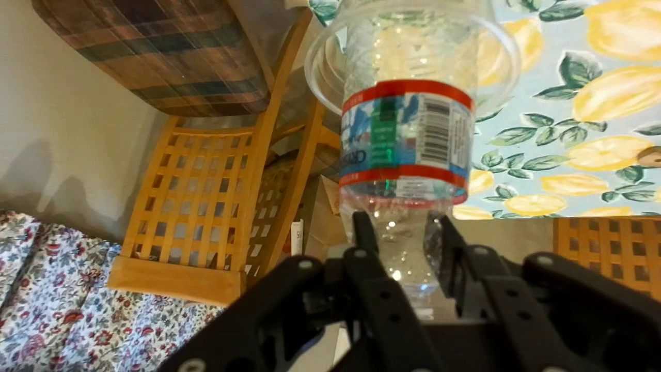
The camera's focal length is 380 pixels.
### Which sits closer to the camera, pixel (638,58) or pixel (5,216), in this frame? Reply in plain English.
Weighing pixel (638,58) against pixel (5,216) for camera distance, the nearer is pixel (638,58).

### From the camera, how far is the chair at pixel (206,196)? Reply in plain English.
From where the picture was taken, the chair at pixel (206,196) is about 1015 millimetres away.

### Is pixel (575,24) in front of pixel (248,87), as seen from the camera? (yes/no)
Yes

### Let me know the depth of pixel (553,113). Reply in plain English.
Pixel (553,113) has a depth from the camera of 380 millimetres.

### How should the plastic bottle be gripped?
Grip it gently but securely, since thin plastic can crumple if squeezed too hard.

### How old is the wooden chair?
The photo can't tell us how old the chair is.

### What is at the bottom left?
It is a white fabric with a red and blue floral pattern.

